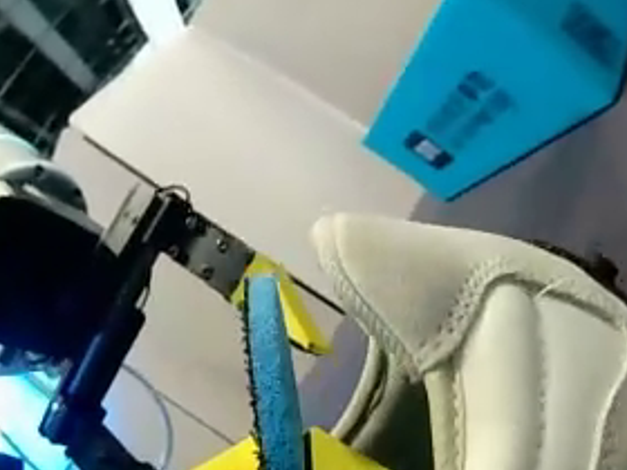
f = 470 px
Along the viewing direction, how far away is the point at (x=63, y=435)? It's about 186 millimetres away.
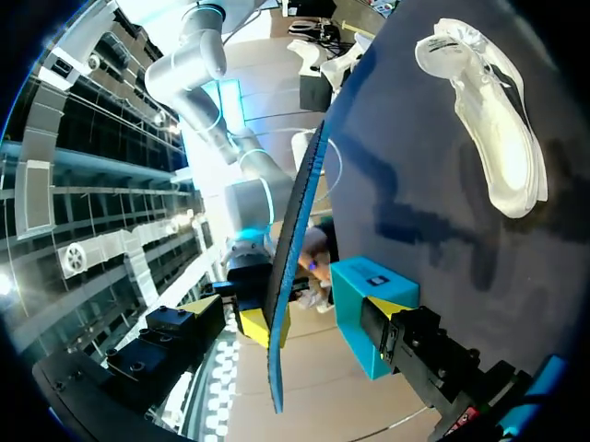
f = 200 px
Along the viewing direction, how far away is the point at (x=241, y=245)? It's about 319 millimetres away.
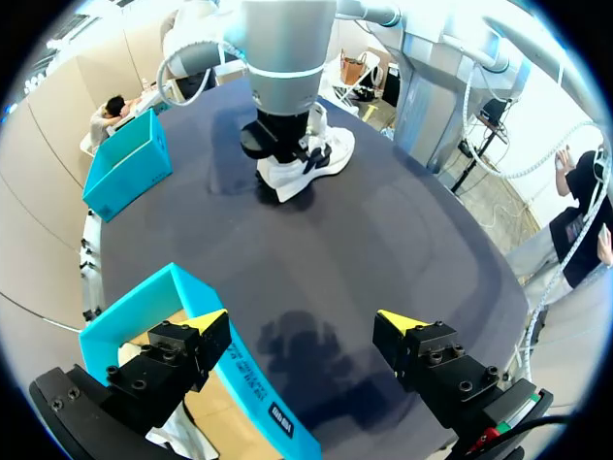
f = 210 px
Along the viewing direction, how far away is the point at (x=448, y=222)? It's about 434 millimetres away.
